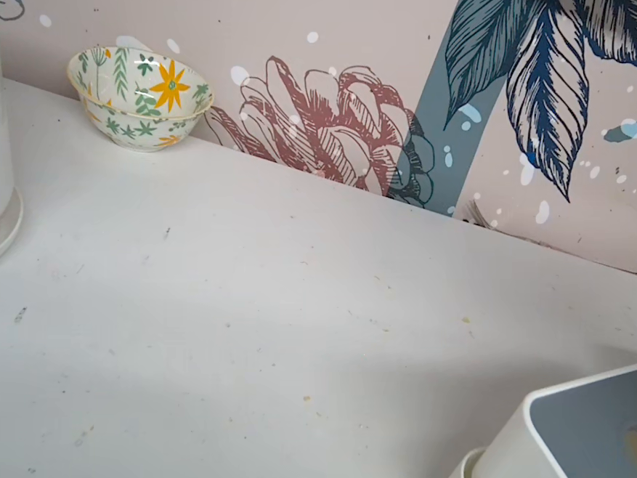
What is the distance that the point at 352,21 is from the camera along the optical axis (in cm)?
49.1

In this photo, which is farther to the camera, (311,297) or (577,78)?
(577,78)

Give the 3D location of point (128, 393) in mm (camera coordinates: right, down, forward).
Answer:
(-108, 84, 296)

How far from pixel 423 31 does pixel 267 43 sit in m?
0.16

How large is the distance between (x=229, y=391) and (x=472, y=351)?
204mm

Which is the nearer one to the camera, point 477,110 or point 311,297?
point 311,297

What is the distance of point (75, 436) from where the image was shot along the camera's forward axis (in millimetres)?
270

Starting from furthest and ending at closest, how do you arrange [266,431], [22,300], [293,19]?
1. [293,19]
2. [22,300]
3. [266,431]

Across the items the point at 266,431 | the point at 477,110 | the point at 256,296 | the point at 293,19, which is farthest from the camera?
the point at 477,110

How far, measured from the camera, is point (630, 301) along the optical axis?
534 mm

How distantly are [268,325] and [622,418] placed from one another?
0.23m

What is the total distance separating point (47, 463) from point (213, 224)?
21.1cm

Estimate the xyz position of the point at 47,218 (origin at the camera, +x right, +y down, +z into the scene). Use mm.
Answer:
(-197, -14, 381)

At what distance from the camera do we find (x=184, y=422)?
0.29 metres

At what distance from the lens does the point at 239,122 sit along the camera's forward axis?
0.55m

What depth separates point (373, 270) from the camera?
44.4cm

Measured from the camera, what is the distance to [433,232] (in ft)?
1.71

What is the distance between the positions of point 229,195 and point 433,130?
0.798 ft

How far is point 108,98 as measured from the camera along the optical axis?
49.3 cm

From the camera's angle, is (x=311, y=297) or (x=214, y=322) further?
(x=311, y=297)

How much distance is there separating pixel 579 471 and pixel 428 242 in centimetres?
32.5

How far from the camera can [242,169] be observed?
1.656 feet

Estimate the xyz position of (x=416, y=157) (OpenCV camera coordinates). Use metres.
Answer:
(0.117, -0.090, 0.564)
